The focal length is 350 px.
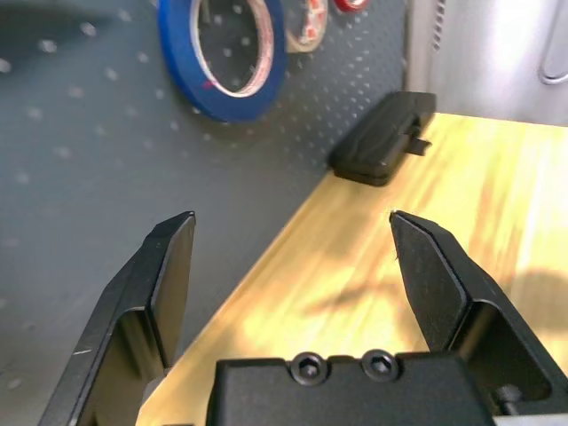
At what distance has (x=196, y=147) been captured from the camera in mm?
287

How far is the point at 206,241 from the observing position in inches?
12.71

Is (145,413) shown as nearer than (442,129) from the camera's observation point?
Yes

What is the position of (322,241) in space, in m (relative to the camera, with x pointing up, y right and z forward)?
(-0.032, 0.048, 0.427)

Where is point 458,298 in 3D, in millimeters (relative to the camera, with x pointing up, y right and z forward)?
(-21, 43, 86)

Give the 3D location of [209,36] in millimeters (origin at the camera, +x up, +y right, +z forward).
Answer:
(138, -57, 270)

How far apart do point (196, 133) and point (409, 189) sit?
31.9cm

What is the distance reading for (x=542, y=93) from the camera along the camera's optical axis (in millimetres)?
706

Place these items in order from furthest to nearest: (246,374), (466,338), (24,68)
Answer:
(24,68)
(466,338)
(246,374)

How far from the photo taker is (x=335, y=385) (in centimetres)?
5.9

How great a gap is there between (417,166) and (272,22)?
12.48 inches

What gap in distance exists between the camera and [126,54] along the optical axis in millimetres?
218

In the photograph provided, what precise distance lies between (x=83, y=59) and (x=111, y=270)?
0.446 ft

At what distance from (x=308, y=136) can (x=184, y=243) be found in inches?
13.96

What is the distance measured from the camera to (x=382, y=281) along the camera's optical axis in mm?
373

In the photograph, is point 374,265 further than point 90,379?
Yes

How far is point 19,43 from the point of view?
0.171m

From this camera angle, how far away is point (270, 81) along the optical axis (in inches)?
12.80

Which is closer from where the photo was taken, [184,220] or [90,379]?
[90,379]

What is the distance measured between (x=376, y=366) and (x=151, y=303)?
0.167ft

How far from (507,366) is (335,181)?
0.446 metres

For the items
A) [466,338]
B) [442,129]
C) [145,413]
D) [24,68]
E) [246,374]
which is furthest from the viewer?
[442,129]

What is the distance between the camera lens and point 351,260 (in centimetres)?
40.0
